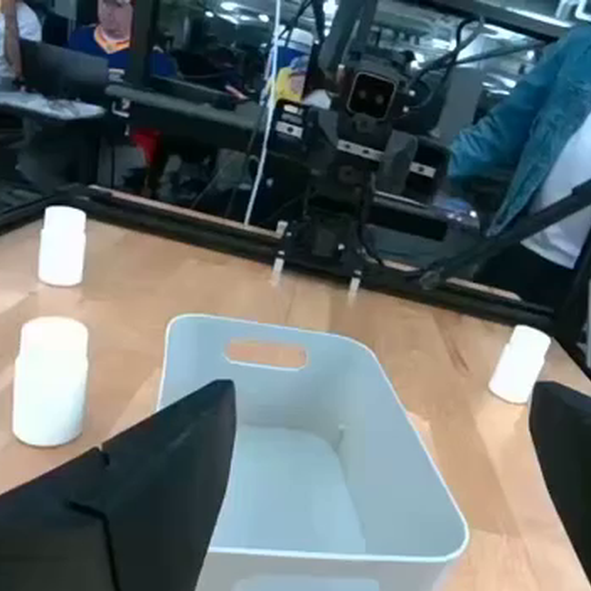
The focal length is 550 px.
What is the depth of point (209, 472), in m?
0.090
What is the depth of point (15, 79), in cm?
217.6
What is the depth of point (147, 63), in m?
1.108
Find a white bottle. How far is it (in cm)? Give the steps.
Position in the image: (63, 250)
Edges: (62, 207), (62, 285)
Apparent size = 285 − 207 = 78 px
True size ≈ 7.6 cm
Depth = focal length × true size / apparent size = 550 × 7.6 / 78 = 53.6 cm
